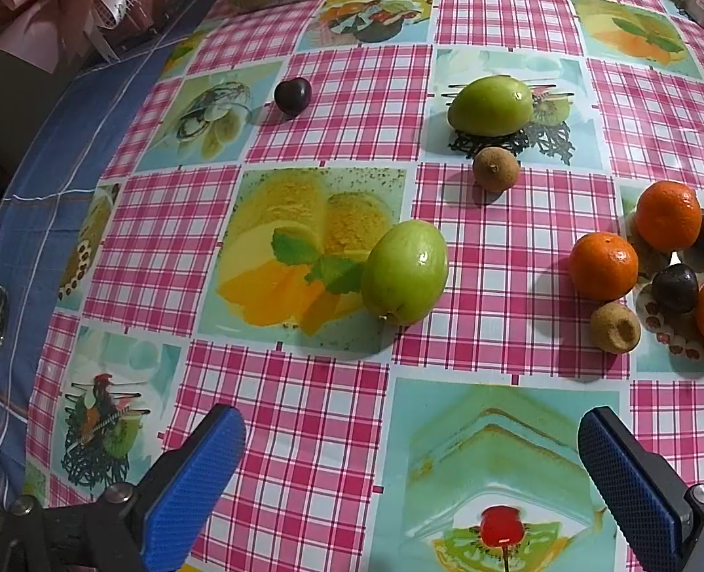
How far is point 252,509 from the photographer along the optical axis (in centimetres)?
17.5

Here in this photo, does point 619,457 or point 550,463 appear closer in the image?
point 619,457

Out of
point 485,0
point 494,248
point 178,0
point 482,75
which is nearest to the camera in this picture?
point 494,248

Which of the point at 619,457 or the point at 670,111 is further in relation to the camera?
the point at 670,111

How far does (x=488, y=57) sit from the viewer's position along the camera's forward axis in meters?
0.26

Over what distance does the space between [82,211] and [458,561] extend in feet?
1.28

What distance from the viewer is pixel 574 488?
14.7cm

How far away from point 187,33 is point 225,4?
61 mm

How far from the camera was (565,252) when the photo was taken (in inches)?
7.59

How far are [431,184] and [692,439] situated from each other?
0.678ft

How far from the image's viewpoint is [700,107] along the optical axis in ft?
0.66

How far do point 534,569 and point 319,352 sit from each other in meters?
0.15

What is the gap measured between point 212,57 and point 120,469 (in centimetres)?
36.5

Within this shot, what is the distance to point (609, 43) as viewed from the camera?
0.24 meters

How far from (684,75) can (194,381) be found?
0.43m

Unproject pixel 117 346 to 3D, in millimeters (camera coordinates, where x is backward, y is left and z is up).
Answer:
(-242, 163, -41)

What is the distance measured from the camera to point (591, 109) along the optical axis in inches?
8.70

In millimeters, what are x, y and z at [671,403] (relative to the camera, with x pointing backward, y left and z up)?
(-148, -158, -61)

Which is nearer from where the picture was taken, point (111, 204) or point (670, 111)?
point (670, 111)

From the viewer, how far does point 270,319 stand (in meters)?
0.22

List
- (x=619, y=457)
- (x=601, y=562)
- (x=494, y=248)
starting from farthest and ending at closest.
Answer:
(x=494, y=248), (x=601, y=562), (x=619, y=457)

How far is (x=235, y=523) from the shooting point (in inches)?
6.84

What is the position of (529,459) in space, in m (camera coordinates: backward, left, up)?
(-0.159, -0.079, -0.080)
